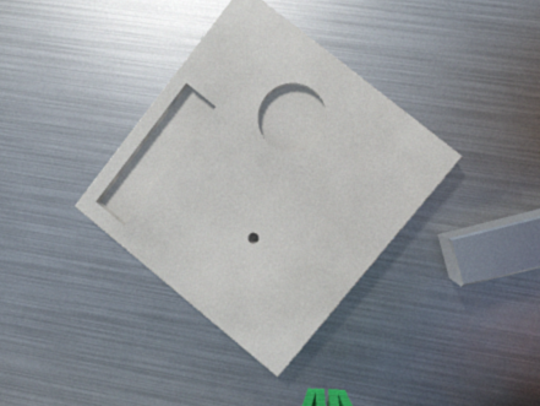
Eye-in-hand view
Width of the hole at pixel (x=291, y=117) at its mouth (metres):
0.029
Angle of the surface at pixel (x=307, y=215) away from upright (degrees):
90
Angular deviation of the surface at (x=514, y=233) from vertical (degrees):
90
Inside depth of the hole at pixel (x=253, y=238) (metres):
0.008
